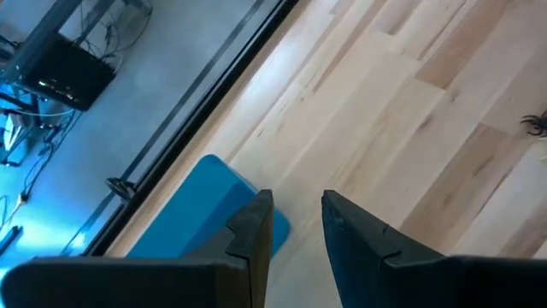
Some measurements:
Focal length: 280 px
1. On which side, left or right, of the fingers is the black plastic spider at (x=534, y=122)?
right
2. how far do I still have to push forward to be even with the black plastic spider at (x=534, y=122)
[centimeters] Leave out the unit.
14.8
